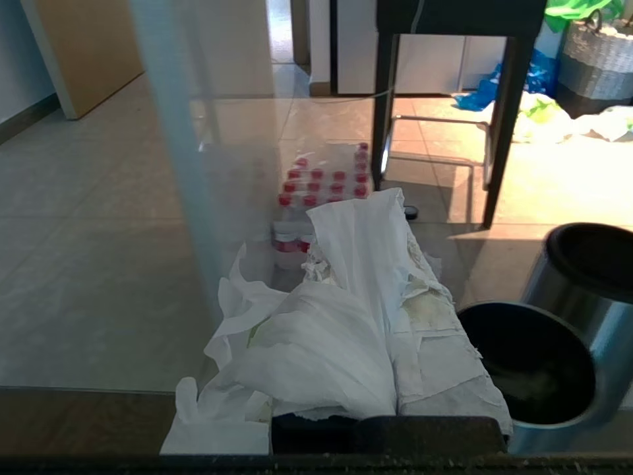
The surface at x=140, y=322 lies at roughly 40.5 in from the camera.
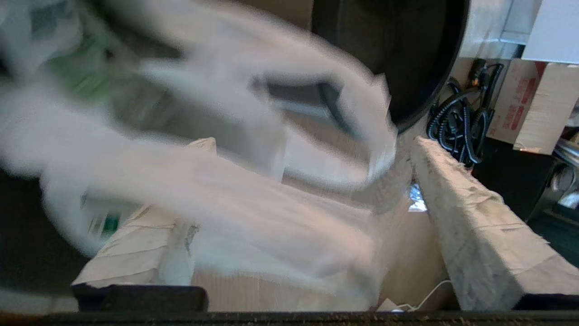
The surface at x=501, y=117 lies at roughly 42.3 in from the camera.
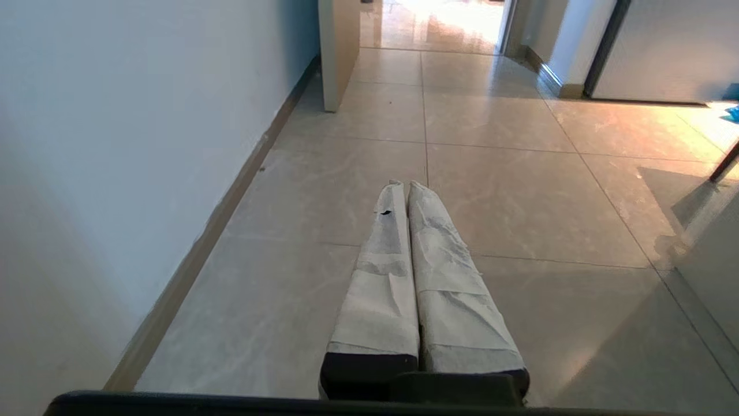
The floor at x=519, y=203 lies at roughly 49.4 in from the camera.
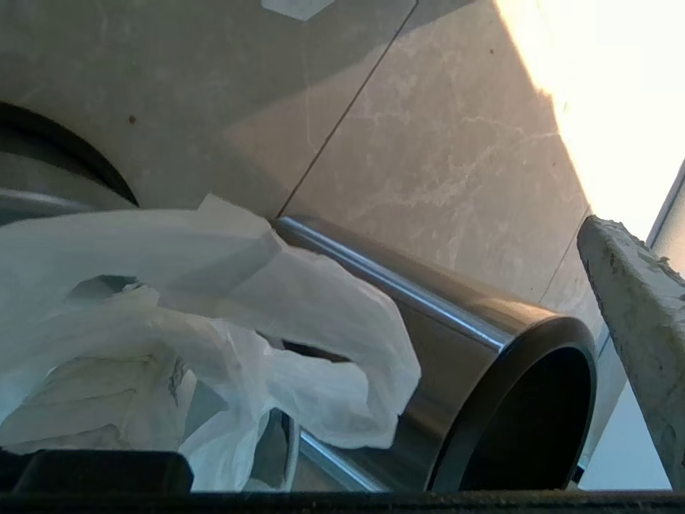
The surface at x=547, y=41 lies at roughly 29.5 in from the camera.
